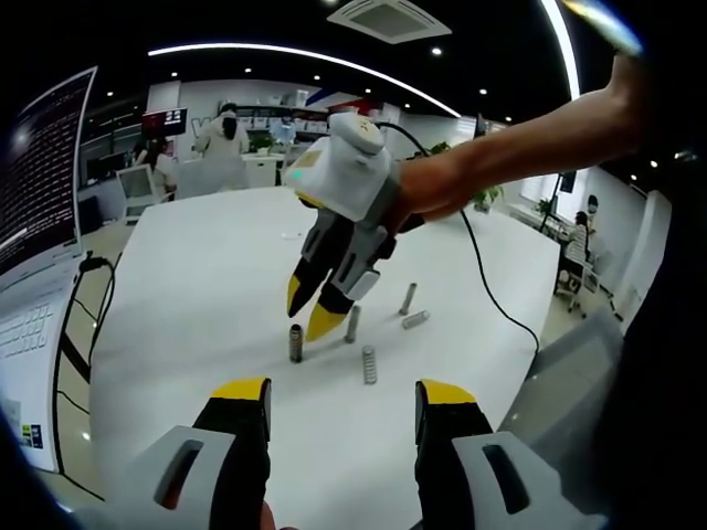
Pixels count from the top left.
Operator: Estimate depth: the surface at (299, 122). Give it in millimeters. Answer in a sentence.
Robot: The distance from the camera to the surface at (299, 122) is 4697 mm.
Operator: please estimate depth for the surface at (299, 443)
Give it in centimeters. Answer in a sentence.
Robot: In camera coordinates, the surface at (299, 443) has a depth of 18.6 cm.
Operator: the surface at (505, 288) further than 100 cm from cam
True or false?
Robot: False.
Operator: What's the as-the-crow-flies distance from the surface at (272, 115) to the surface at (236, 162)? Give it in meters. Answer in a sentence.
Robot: Measured in 3D, the distance from the surface at (272, 115) to the surface at (236, 162) is 4.624 m.
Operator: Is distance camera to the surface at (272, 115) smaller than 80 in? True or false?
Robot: False.
